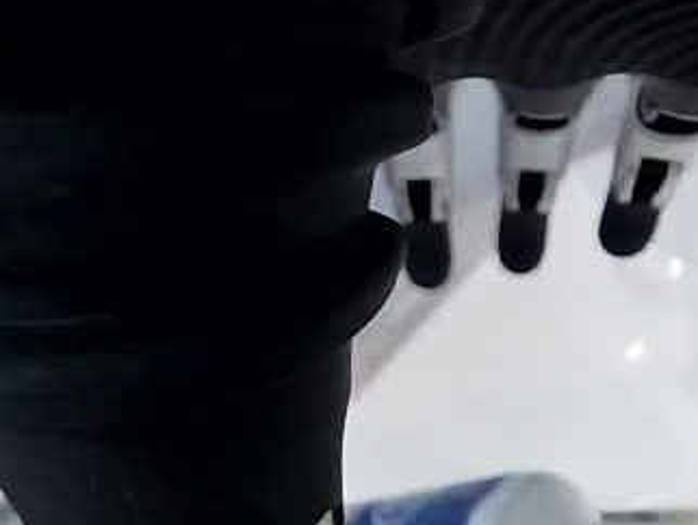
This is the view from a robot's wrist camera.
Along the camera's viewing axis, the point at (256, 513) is 2.4 in out.
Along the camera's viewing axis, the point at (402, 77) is 2.5 in out.
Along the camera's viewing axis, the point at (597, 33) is 3.1 in out.
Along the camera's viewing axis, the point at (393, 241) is 2.7 in out.
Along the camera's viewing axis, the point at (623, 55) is 3.2 in out.
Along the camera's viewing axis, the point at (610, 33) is 3.1 in out.
